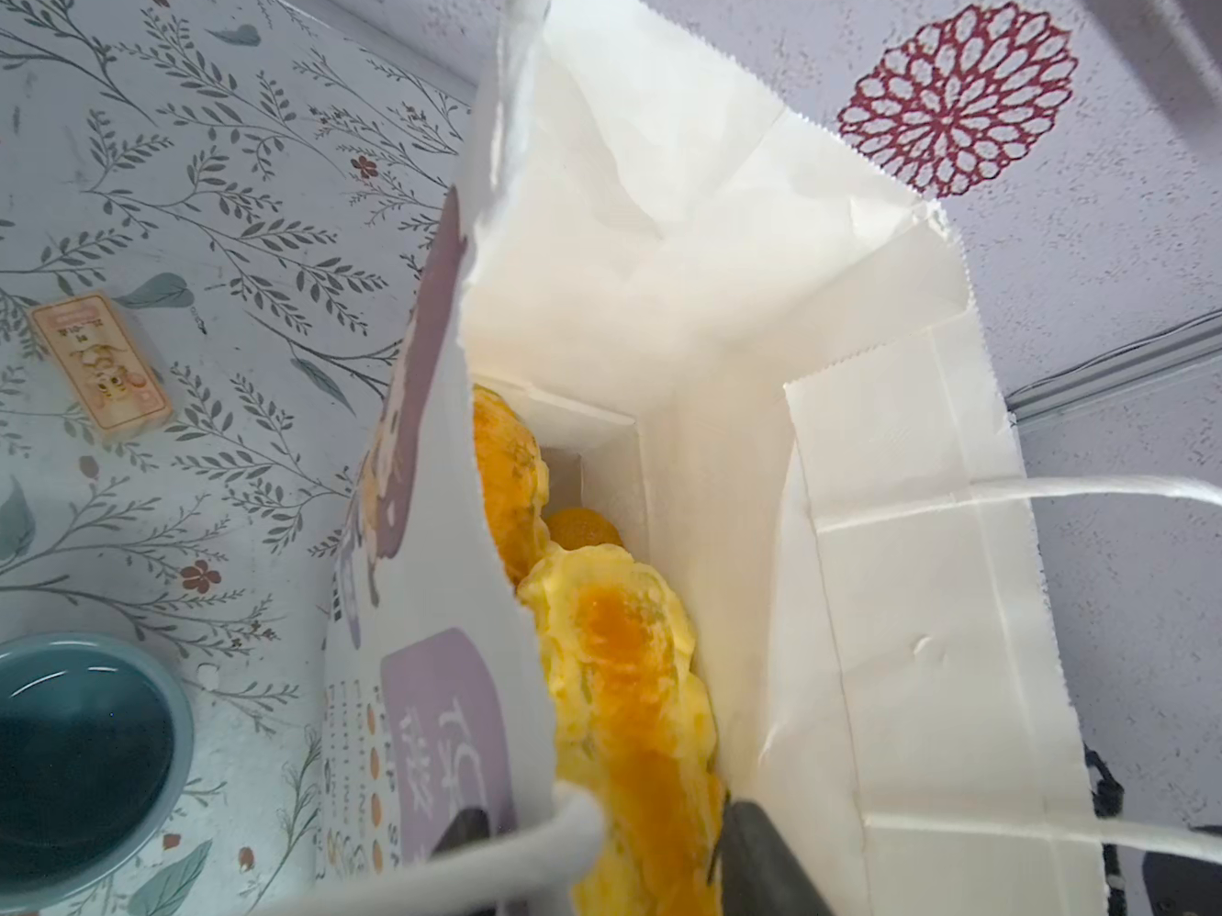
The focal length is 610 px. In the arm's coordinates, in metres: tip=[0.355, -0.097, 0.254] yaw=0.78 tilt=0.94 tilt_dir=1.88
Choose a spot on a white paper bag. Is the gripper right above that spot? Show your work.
White paper bag: at (739, 274)
Where the gripper would land: (611, 843)
Gap right in the picture ≈ 0.052 m
Gap up in the picture ≈ 0.128 m
Picture right, in the arm's axes = (cos(yaw), sin(yaw)) = (cos(0.78), sin(0.78)) = (0.711, 0.703)
Picture up, in the arm's axes = (-sin(yaw), cos(yaw)) = (-0.703, 0.711)
Move = gap right × picture right + gap up × picture up = 0.052 × (0.711, 0.703) + 0.128 × (-0.703, 0.711) = (-0.053, 0.128) m
Target = tip + move = (0.355, -0.097) + (-0.053, 0.128) = (0.302, 0.031) m
Distance to move = √((-0.053)² + 0.128²) = 0.139 m
Lined up (within 0.02 m)? 0.139 ≥ 0.02, so no
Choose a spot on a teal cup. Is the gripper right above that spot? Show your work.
Teal cup: at (37, 770)
Where the gripper would land: (611, 843)
Gap right in the picture ≈ -0.107 m
Gap up in the picture ≈ 0.001 m
Picture right, in the arm's axes = (cos(yaw), sin(yaw)) = (cos(0.78), sin(0.78)) = (0.711, 0.703)
Picture up, in the arm's axes = (-sin(yaw), cos(yaw)) = (-0.703, 0.711)
Move = gap right × picture right + gap up × picture up = -0.107 × (0.711, 0.703) + 0.001 × (-0.703, 0.711) = (-0.077, -0.075) m
Target = tip + move = (0.355, -0.097) + (-0.077, -0.075) = (0.278, -0.172) m
Distance to move = √((-0.077)² + (-0.075)²) = 0.107 m
Lined up (within 0.02 m)? 0.107 ≥ 0.02, so no
